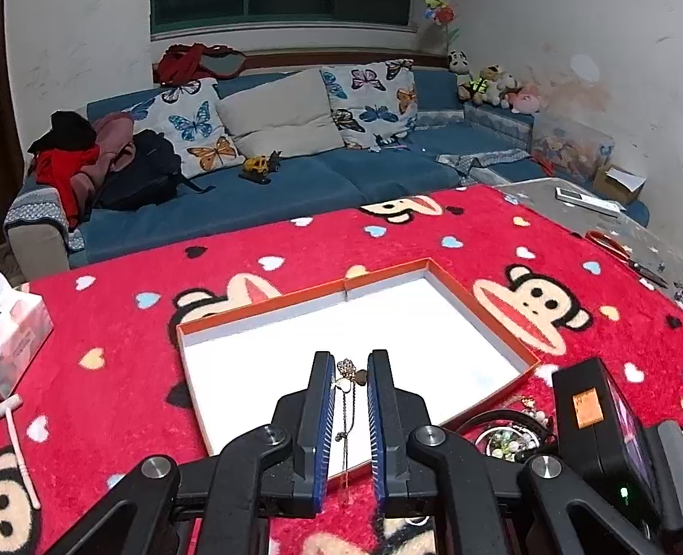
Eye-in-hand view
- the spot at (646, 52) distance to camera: 1.240 m
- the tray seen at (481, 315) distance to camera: 0.395 m
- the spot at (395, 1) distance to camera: 2.566 m
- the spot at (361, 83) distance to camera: 1.871 m
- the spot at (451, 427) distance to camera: 0.289 m
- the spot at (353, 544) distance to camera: 0.221 m
